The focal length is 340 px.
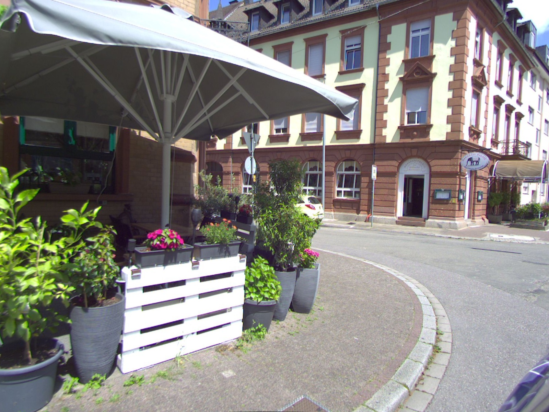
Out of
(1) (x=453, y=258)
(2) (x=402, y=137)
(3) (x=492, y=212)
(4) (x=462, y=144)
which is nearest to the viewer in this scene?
(1) (x=453, y=258)

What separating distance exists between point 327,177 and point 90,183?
16.0m

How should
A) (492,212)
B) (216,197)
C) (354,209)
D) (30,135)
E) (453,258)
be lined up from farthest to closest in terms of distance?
(492,212) > (354,209) > (453,258) > (216,197) > (30,135)

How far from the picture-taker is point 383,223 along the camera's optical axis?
18023mm

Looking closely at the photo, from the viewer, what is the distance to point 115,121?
5766mm

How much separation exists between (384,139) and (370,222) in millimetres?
4392

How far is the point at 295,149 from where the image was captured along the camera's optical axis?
21.4 m

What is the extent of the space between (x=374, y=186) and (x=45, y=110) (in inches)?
646

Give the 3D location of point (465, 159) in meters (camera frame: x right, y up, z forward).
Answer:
(9.20, 2.17, 16.65)

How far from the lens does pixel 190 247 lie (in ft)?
20.9

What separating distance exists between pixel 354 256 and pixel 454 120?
11584 mm

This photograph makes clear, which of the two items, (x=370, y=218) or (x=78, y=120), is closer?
(x=78, y=120)

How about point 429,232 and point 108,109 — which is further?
point 429,232

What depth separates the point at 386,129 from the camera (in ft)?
60.4

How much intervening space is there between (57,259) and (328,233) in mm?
10020

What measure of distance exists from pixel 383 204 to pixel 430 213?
2.35 m

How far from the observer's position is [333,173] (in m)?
20.2

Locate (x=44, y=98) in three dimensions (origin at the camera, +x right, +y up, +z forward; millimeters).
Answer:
(-3368, 1510, 4899)

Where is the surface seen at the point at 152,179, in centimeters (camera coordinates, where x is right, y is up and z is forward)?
(-229, 49, 633)

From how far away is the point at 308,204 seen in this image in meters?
16.9

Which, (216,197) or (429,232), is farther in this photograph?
(429,232)

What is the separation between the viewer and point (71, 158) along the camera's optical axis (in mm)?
5831

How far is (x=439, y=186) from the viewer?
1720 centimetres
